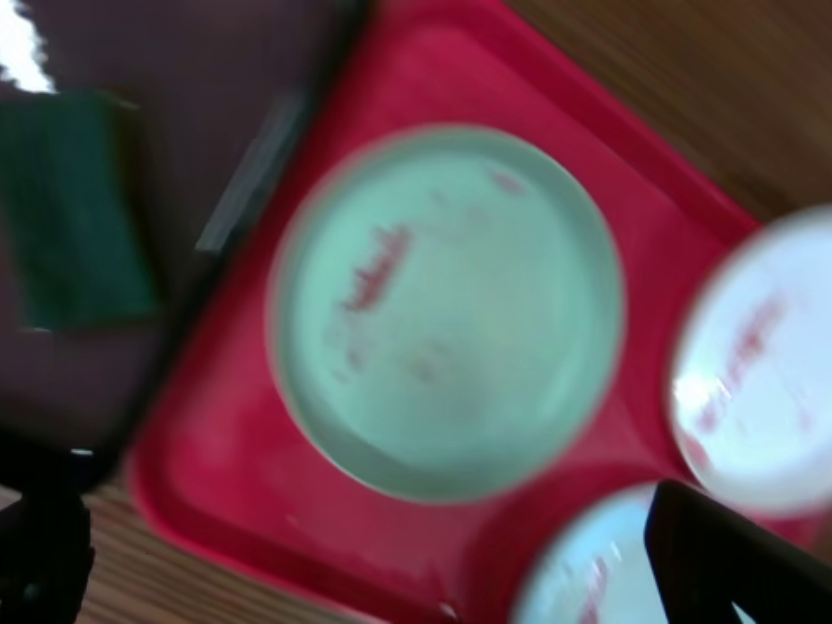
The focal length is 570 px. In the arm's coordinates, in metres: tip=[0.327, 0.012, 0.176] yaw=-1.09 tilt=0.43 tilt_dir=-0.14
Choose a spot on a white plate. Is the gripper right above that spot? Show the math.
White plate: pixel (796, 364)
Where the gripper would land: (271, 343)
Offset right in the image ≈ 0.321 m
Offset up in the image ≈ -0.023 m
Image right, in the arm's axes = (cos(yaw), sin(yaw)) = (cos(-1.09), sin(-1.09)) = (0.462, -0.887)
Image up, in the arm's axes = (-sin(yaw), cos(yaw)) = (0.887, 0.462)
Move = offset right * image right + offset up * image up = 0.321 * (0.462, -0.887) + (-0.023) * (0.887, 0.462) = (0.128, -0.295) m
Target = tip + move = (0.327, 0.012) + (0.128, -0.295) = (0.455, -0.283) m
Distance to move = sqrt(0.128^2 + (-0.295)^2) = 0.322 m
Lined up (within 0.02 m)? 0.322 >= 0.02, so no
